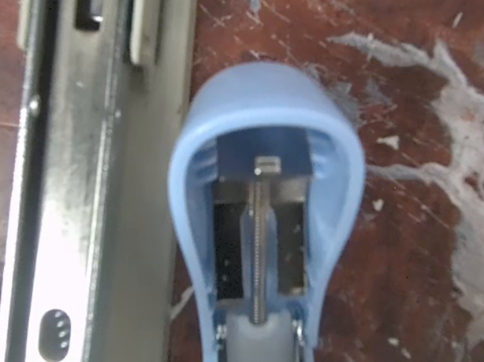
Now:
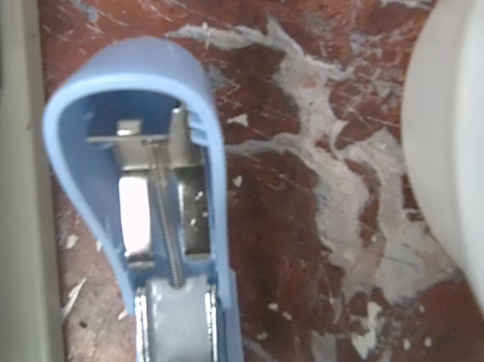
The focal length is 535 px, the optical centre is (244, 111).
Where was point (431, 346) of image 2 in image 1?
out of view
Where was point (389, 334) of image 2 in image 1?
out of view
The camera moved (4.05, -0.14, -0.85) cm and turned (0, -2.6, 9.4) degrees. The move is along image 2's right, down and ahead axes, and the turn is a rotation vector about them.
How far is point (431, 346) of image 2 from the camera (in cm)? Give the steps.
In image 1: out of view, so can't triangulate
Depth ≈ 13.0 cm
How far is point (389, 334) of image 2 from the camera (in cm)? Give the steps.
In image 1: out of view, so can't triangulate
Depth ≈ 13.0 cm
